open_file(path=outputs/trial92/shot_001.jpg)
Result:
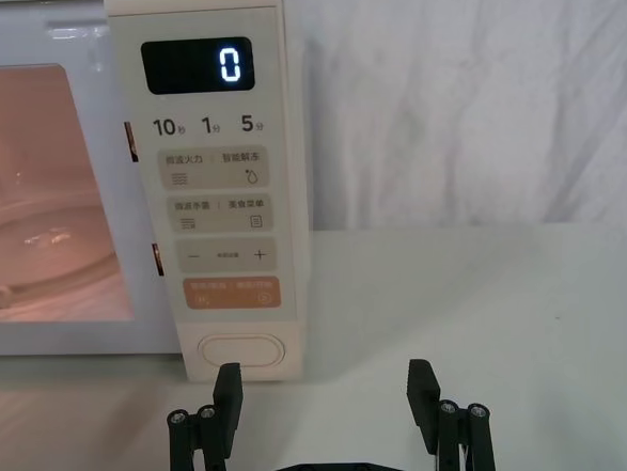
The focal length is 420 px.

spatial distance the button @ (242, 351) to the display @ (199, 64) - 0.177 m
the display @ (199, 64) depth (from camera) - 0.197 m
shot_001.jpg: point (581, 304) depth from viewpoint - 0.382 m
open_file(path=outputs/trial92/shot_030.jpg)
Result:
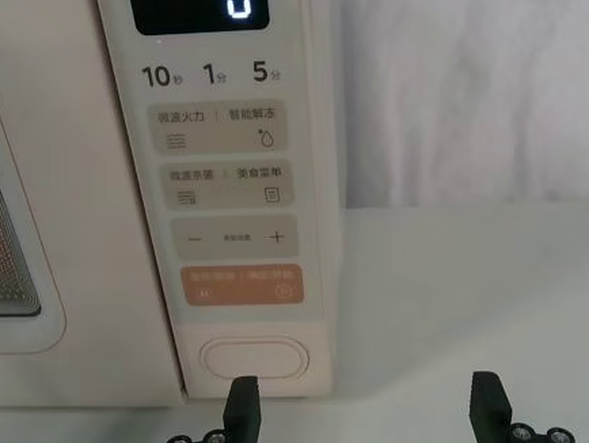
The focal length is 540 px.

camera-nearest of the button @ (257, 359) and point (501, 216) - The button @ (257, 359)
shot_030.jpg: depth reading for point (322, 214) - 0.245 m
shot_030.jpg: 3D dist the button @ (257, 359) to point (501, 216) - 0.304 m
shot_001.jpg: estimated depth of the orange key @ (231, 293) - 0.256 m
